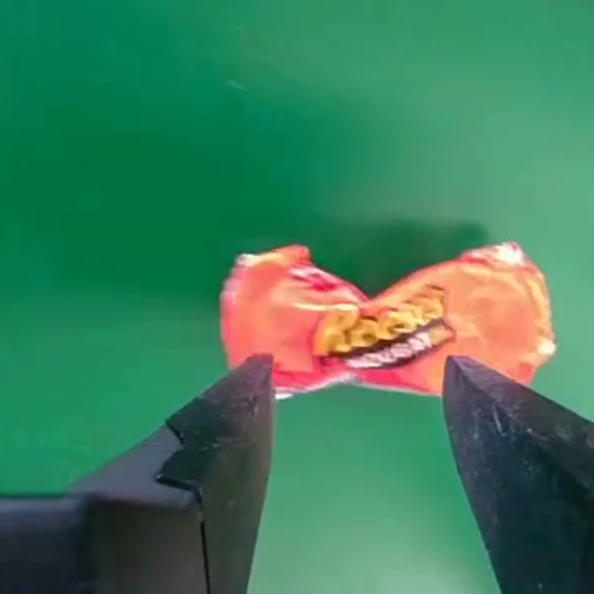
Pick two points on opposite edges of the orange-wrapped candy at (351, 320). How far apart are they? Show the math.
Real size ≈ 7.6 cm
Edges: (221, 322), (550, 317)
Apparent size = √((550 − 221)² + (322 − 317)²) = 329 px
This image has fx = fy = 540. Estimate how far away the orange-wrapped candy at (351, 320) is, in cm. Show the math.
Depth = focal length × real size / apparent size = 540 × 7.6 / 329 = 12.5 cm
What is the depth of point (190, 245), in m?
0.120
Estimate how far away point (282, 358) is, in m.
0.117
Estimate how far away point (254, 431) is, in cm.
8.3
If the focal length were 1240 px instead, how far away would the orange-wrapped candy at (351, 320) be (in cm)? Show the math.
Depth = focal length × real size / apparent size = 1240 × 7.6 / 329 = 28.6 cm
